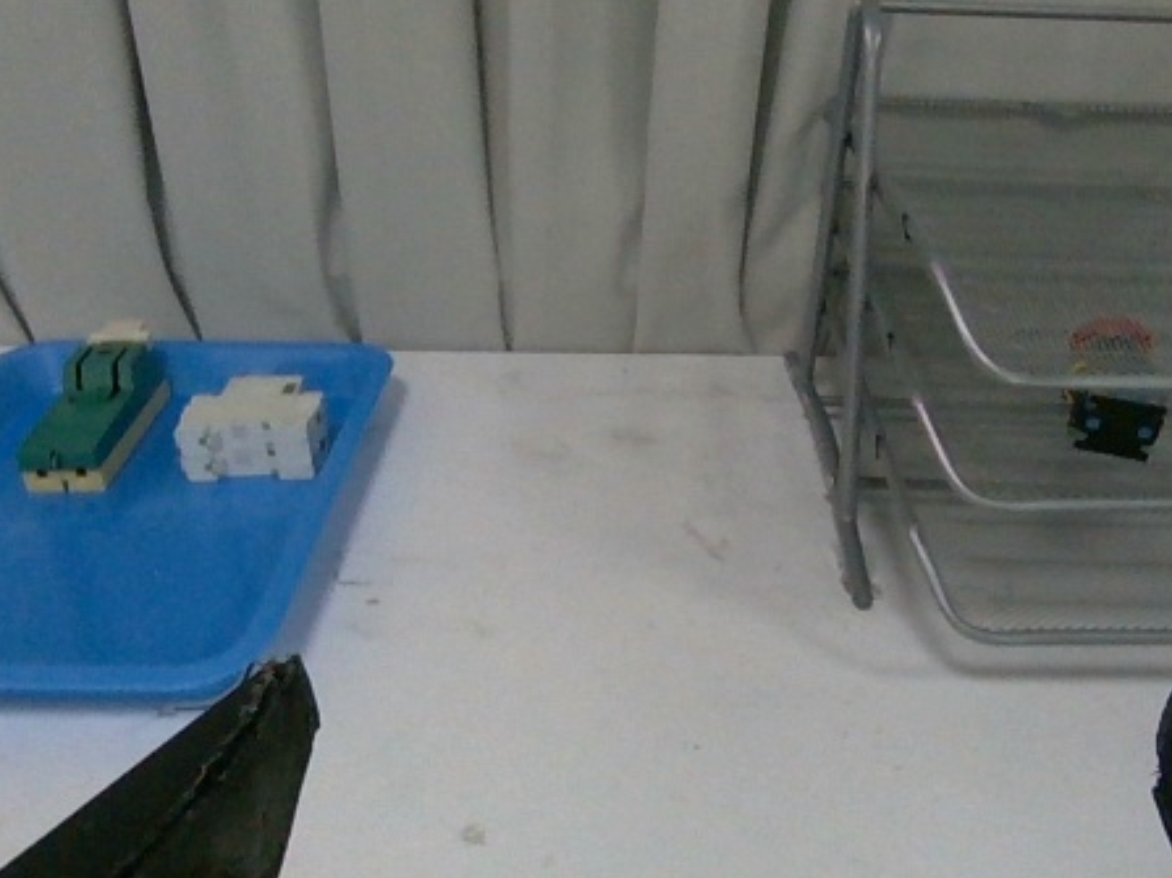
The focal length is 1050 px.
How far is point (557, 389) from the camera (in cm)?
72.5
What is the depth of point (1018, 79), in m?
0.644
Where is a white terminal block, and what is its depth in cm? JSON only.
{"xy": [253, 436], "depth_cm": 61.1}
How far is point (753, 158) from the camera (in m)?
0.680
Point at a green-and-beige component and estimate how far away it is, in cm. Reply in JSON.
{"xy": [90, 407], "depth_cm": 64.2}
